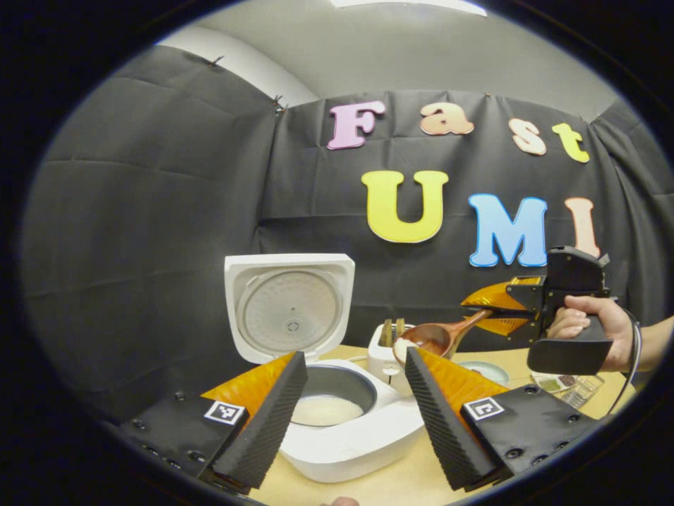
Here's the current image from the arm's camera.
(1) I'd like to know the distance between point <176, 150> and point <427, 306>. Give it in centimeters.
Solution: 123.0
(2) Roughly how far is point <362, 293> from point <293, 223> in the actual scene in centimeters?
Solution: 47.8
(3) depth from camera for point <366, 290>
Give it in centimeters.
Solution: 91.1
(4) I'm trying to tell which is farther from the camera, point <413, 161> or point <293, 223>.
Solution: point <293, 223>
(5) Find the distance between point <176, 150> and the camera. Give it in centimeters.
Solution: 62.1
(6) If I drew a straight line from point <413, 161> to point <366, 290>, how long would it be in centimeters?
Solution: 66.0
